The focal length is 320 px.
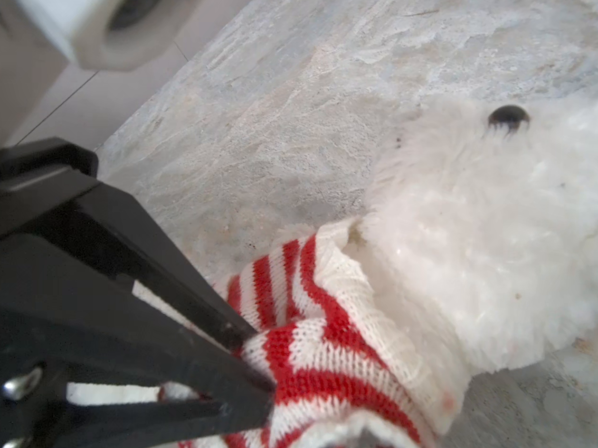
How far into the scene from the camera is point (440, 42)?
31.2 centimetres

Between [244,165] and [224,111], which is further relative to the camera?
[224,111]

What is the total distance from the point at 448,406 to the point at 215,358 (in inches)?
2.89

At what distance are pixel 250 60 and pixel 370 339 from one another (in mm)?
439

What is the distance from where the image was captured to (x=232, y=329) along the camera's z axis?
0.341ft

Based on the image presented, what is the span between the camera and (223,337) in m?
0.10

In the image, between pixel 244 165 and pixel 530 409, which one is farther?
pixel 244 165

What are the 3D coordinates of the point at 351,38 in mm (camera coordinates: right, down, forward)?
(62, -197, 381)

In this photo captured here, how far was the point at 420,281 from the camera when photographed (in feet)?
0.37

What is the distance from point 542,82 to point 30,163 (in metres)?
0.31

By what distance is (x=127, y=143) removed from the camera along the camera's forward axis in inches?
18.67

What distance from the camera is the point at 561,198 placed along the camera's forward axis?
9.7 centimetres

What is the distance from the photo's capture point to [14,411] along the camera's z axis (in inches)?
3.05

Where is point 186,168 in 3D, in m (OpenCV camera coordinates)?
(-0.123, -0.055, 0.382)

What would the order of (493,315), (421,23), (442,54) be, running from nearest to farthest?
(493,315) → (442,54) → (421,23)

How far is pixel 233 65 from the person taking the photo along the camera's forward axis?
46.7cm

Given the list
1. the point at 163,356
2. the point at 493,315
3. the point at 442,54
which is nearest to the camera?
the point at 163,356

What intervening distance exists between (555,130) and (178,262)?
13.6cm

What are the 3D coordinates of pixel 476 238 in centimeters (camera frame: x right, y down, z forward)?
(6.3, 0.5, 10.7)

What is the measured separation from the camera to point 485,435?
144mm

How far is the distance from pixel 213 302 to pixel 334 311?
0.126 ft

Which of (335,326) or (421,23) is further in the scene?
(421,23)

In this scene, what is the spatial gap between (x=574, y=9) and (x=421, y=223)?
290 millimetres
